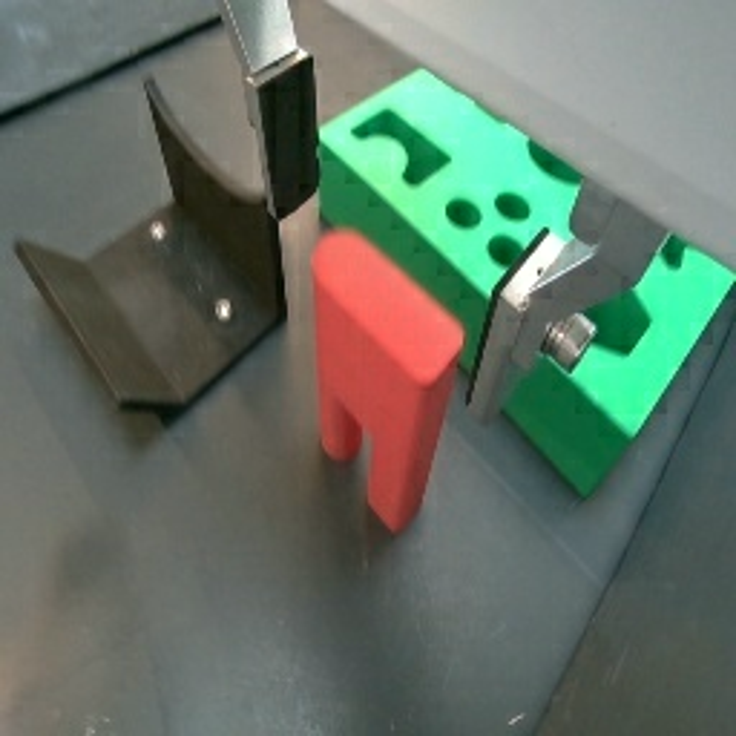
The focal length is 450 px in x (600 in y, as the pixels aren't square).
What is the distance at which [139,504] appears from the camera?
0.23 m

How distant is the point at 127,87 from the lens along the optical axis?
0.41m

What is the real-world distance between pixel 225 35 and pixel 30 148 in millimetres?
201

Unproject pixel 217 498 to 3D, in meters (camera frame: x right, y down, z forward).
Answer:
(-0.074, 0.051, 0.232)

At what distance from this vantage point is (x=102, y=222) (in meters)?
0.32

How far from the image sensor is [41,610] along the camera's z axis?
204mm

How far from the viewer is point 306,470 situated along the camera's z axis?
24.1 cm

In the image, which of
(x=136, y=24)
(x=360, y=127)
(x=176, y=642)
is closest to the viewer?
(x=176, y=642)

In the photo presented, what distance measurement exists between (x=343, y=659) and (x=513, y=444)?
0.13m

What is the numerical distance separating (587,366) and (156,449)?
0.738 feet

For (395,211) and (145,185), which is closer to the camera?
(395,211)

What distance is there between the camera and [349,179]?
0.29m

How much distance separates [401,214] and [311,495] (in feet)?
0.43

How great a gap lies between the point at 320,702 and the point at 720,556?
177 mm

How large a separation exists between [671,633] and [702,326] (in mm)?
121

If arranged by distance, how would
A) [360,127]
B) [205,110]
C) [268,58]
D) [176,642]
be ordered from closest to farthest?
[268,58] → [176,642] → [360,127] → [205,110]

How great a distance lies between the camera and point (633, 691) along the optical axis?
172mm

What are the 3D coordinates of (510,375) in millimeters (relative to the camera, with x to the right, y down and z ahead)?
(44, 2, 129)

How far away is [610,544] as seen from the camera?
0.746 ft

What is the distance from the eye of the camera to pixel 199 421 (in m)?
0.25

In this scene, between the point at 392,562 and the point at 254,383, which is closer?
the point at 392,562

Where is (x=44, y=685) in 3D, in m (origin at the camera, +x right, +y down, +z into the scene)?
(-0.135, 0.102, 0.191)

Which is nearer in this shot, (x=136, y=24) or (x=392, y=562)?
(x=392, y=562)
